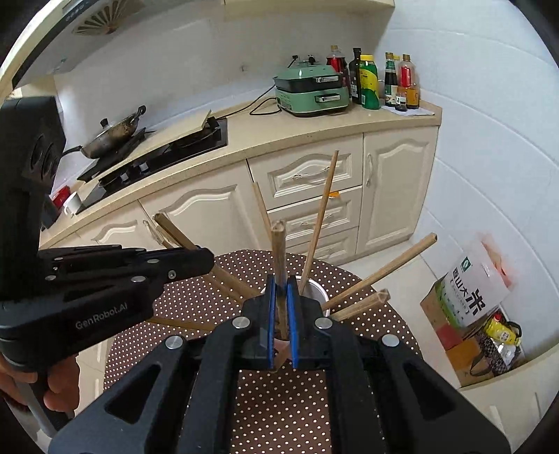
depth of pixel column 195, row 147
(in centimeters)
~69.2 centimeters.
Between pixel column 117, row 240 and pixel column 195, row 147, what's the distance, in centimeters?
~49.1 centimeters.
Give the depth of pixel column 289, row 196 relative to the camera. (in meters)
~0.747 meters.
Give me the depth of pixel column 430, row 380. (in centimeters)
~4.1 centimeters.
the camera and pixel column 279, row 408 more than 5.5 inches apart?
Yes.
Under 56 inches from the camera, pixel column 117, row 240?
Yes.
